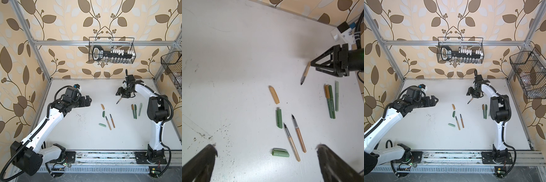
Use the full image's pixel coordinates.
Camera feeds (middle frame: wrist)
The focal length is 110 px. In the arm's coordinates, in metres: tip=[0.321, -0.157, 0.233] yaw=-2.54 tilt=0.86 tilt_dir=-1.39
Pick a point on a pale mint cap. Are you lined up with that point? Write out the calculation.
Pale mint cap: pixel (280, 152)
Going straight down, the gripper lands at: (231, 134)
Offset right in the picture ≈ 0.147 m
Offset up in the picture ≈ -0.053 m
Picture right, in the arm's axes = (cos(yaw), sin(yaw)) = (cos(-2.54), sin(-2.54)) = (-0.824, -0.566)
Picture up, in the arm's axes = (-sin(yaw), cos(yaw)) = (0.566, -0.824)
Move = offset right × picture right + offset up × picture up = 0.147 × (-0.824, -0.566) + (-0.053) × (0.566, -0.824) = (-0.151, -0.040) m
Goal = tip + move = (0.321, -0.157) + (-0.151, -0.040) = (0.170, -0.197) m
Length of the move = √((-0.151)² + (-0.040)²) = 0.156 m
Lined up (within 0.02 m)? 0.156 ≥ 0.02, so no
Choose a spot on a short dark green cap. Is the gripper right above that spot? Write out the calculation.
Short dark green cap: pixel (279, 118)
Going straight down, the gripper lands at: (231, 134)
Offset right in the picture ≈ 0.143 m
Offset up in the picture ≈ 0.042 m
Picture right, in the arm's axes = (cos(yaw), sin(yaw)) = (cos(-2.54), sin(-2.54)) = (-0.824, -0.566)
Picture up, in the arm's axes = (-sin(yaw), cos(yaw)) = (0.566, -0.824)
Move = offset right × picture right + offset up × picture up = 0.143 × (-0.824, -0.566) + 0.042 × (0.566, -0.824) = (-0.094, -0.116) m
Goal = tip + move = (0.321, -0.157) + (-0.094, -0.116) = (0.227, -0.273) m
Length of the move = √((-0.094)² + (-0.116)²) = 0.149 m
Lined up (within 0.02 m)? 0.149 ≥ 0.02, so no
